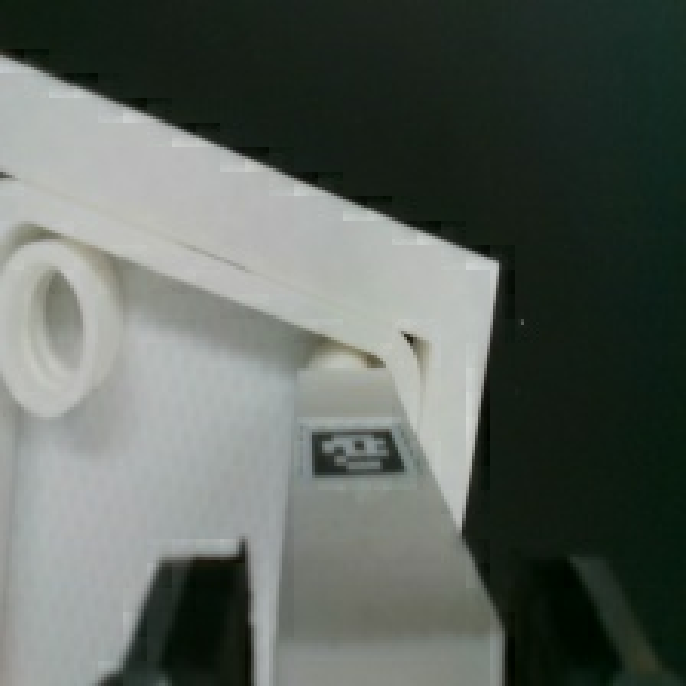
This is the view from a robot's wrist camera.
Work out how far the surface at column 10, row 197 is from the surface at column 381, row 203. Give it in centimeters.
Answer: Just about 12.9 cm.
How far away from the viewer does the surface at column 381, row 203 sit (centimeters)?
Answer: The surface at column 381, row 203 sits about 19.3 cm away.
Which is closer to the camera if you compare the surface at column 10, row 197 and the surface at column 647, row 274?
Answer: The nearer one is the surface at column 10, row 197.
Taking depth into account, what's the distance between the surface at column 191, row 191 and the surface at column 359, row 225 (centimeters)?
Answer: Roughly 5.7 cm.
